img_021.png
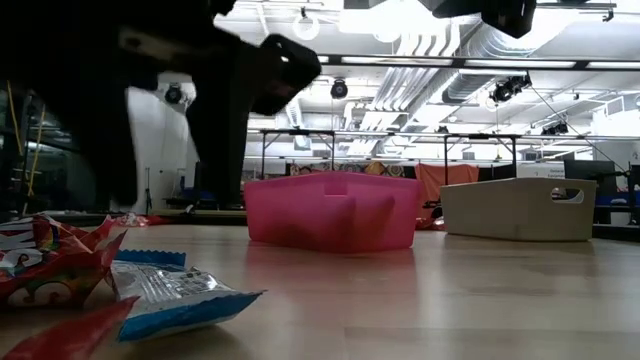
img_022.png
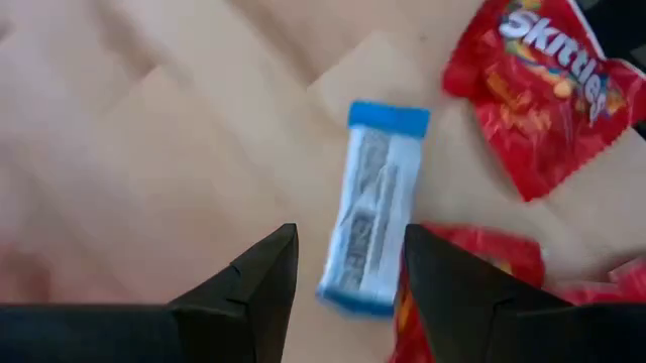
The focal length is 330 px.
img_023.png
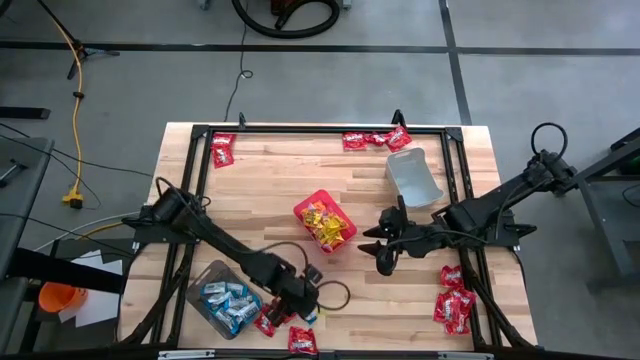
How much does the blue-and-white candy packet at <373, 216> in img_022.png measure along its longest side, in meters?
approx. 0.089 m

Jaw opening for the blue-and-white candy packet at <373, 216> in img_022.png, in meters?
approx. 0.030 m

